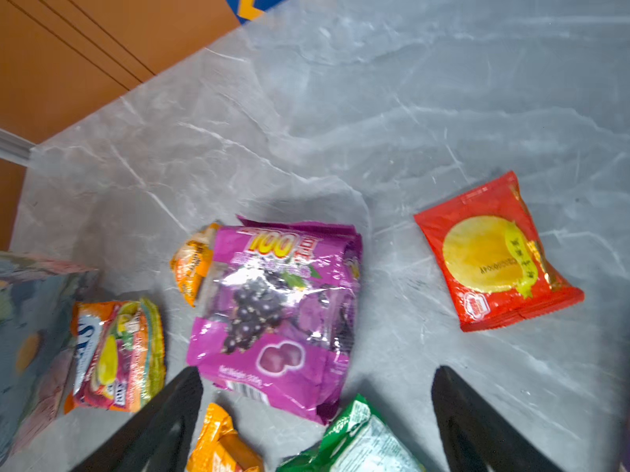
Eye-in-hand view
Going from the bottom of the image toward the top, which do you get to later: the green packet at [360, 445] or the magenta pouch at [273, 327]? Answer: the magenta pouch
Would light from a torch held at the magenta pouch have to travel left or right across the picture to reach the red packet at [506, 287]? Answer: right
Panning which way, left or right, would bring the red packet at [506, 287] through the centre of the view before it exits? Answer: right
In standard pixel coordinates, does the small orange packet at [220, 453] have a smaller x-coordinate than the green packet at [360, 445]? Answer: yes
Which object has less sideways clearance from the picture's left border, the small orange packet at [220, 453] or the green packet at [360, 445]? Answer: the small orange packet
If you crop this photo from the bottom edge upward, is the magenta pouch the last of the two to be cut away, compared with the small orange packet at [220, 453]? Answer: yes
